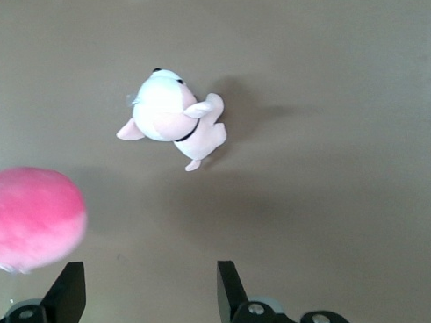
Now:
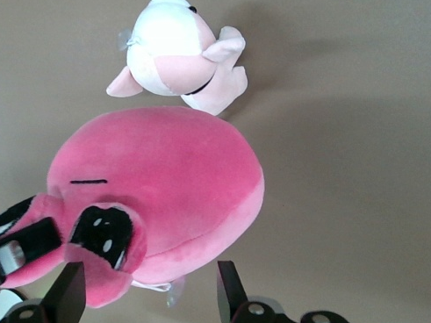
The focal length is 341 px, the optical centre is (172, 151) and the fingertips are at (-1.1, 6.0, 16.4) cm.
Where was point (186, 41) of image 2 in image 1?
[173, 103]
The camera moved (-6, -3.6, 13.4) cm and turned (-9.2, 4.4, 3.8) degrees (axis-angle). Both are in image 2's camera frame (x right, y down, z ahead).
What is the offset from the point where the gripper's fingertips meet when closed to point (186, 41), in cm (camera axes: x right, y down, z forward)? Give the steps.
In image 1: (173, 103)
Lens distortion: small
With the camera's turn undone = (173, 103) rotated by (9.2, -4.4, -3.8) degrees = (141, 46)
Parallax in x = 141 - 186 = -45 px
Pixels from centre = 141 - 172 = -31 px
Depth = (focal length · move right - pixels from centre · move ahead) / parallax = (341 · (-6) - (-31) · 13.4) / (-45) = (-2046 - (-415.4)) / (-45) = -1630.6 / (-45) = 36.2 cm
Right of the camera = (x - centre x) · depth / focal length = (186 - 172) · 36.2 / 341 = 1.5 cm
Down from the camera = (y - centre y) · depth / focal length = (41 - 151) · 36.2 / 341 = -11.7 cm
Offset = (right, down, depth) - fingertips = (1.5, -11.7, 36.2) - (-1.1, 6.0, 16.4) = (2.6, -17.7, 19.8) cm
Between the fingers? no
